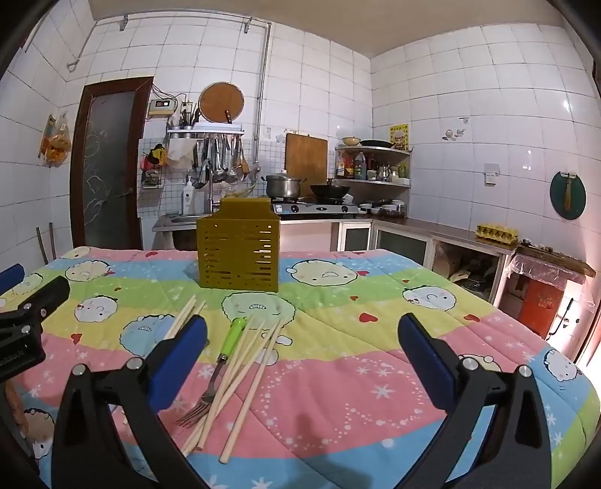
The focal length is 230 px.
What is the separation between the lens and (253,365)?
223mm

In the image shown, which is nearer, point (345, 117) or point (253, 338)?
point (253, 338)

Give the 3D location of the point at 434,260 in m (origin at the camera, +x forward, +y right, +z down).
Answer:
(1.335, 0.868, 0.085)

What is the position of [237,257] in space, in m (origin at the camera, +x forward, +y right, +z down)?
(0.401, -0.113, 0.018)

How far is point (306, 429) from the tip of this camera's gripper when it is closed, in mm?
112

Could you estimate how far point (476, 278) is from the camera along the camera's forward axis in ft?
3.767

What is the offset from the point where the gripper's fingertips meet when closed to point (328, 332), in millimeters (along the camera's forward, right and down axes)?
(161, 35, 76)

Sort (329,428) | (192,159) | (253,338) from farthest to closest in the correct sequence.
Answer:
(192,159) → (253,338) → (329,428)

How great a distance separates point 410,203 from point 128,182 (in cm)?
245.0

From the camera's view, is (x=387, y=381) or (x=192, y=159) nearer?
(x=387, y=381)

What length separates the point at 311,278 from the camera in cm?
46.6

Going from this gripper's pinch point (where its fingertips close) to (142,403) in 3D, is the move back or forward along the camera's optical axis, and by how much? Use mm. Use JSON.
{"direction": "back", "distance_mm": 87}

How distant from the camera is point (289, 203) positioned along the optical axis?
4.965ft

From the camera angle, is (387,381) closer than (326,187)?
Yes

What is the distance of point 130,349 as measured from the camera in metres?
0.203

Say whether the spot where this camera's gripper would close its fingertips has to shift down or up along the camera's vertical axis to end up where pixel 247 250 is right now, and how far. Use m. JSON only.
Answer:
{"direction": "up", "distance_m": 0.031}

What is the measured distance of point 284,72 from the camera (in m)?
1.682

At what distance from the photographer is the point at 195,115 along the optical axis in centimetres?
141.6

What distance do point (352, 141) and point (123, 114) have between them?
2032 millimetres

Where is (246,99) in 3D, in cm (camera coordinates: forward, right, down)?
(159.8, -45.2, -122.3)

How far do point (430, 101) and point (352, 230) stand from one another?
59.10 inches

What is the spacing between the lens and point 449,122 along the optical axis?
59.49 inches

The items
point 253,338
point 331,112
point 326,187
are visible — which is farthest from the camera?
point 331,112

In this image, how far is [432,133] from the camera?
1.685m

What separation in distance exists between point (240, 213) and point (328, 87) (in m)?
2.179

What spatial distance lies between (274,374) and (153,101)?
190.3 centimetres

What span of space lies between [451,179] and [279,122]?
61.59 inches
